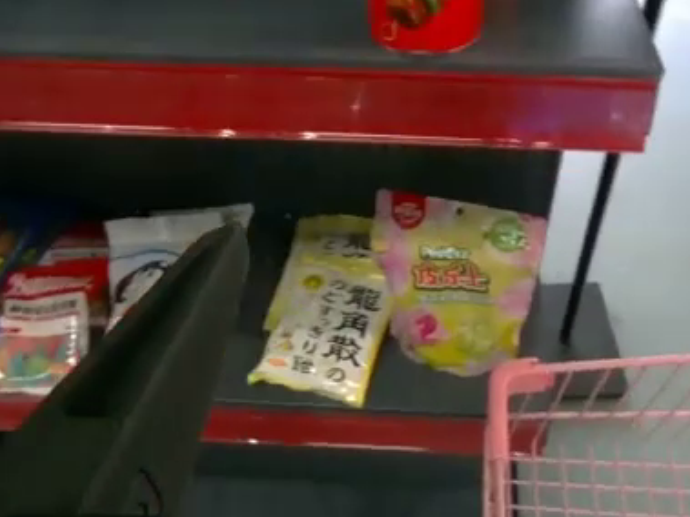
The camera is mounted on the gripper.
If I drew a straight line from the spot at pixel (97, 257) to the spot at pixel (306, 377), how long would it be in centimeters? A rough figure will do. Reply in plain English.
The vector from the spot at pixel (97, 257) to the spot at pixel (306, 377) has a length of 33 cm.
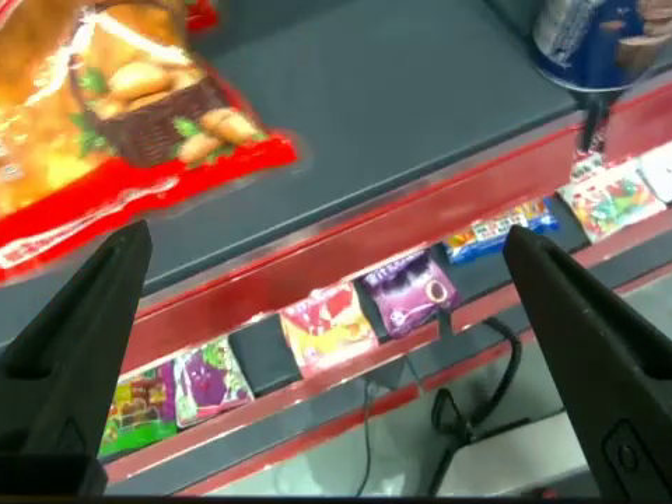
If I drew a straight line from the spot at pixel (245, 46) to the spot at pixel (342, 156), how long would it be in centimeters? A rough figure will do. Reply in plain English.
The vector from the spot at pixel (245, 46) to the spot at pixel (342, 156) has a length of 11 cm.
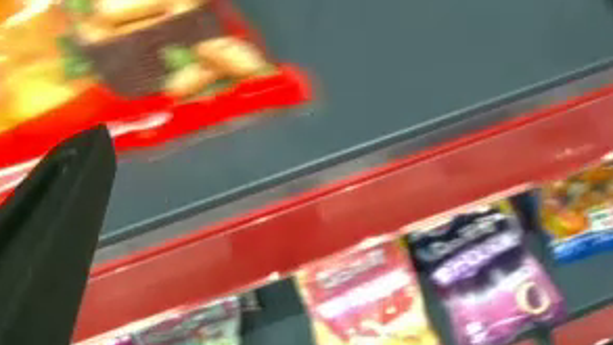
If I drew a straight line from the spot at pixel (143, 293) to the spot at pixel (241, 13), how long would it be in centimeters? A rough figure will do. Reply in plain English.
The vector from the spot at pixel (143, 293) to the spot at pixel (241, 13) has a length of 15 cm.
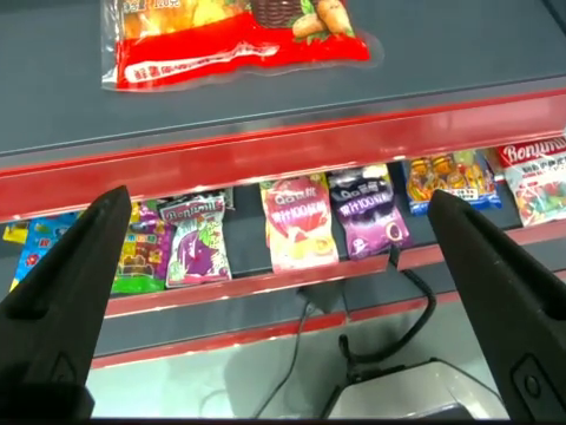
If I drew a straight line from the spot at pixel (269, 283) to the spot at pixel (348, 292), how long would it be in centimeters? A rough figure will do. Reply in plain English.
The vector from the spot at pixel (269, 283) to the spot at pixel (348, 292) has a length of 44 cm.
